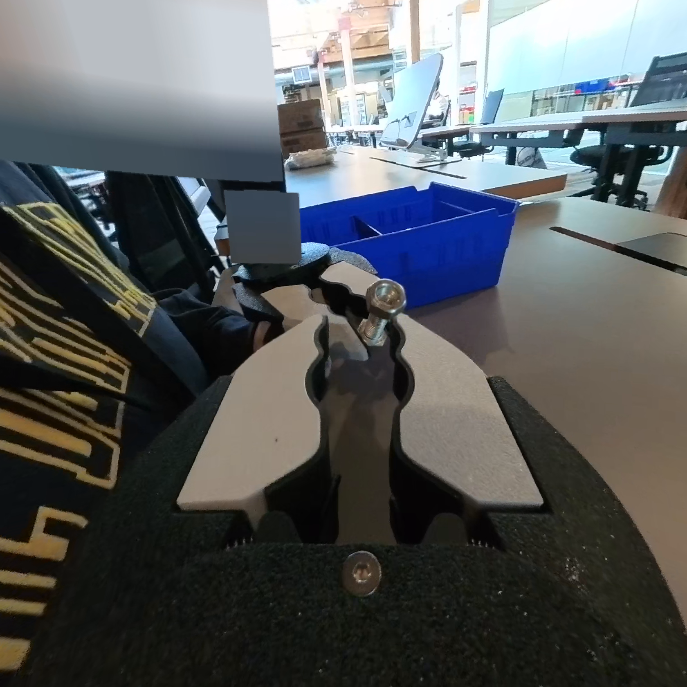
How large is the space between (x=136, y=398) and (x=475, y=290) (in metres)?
0.379

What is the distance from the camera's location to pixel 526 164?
8.693 feet

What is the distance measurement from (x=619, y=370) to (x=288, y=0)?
279.76 inches

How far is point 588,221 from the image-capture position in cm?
56.1

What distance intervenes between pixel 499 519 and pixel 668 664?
0.025 m

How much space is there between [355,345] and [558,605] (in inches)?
5.43

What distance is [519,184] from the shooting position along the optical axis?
0.680 metres

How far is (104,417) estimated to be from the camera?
16.1cm

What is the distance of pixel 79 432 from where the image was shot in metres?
0.144

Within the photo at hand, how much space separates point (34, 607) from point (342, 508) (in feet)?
0.476

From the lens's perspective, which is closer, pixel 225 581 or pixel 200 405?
pixel 225 581

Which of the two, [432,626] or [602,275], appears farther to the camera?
[602,275]

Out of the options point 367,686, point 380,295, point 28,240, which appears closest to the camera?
point 367,686

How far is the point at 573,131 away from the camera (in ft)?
6.418

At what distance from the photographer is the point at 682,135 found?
1369 mm

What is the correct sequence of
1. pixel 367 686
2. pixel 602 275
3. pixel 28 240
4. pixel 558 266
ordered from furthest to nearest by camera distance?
pixel 558 266, pixel 602 275, pixel 28 240, pixel 367 686

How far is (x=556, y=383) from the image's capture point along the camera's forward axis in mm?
266

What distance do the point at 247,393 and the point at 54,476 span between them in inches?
3.75

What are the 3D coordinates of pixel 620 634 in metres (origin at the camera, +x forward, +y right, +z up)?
(0.043, 0.038, -0.040)

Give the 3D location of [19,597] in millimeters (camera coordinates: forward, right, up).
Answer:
(101, -94, -74)

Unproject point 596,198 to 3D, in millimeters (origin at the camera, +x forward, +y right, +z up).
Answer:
(2149, 1731, 983)

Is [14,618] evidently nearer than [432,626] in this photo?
No

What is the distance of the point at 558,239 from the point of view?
51.5 centimetres
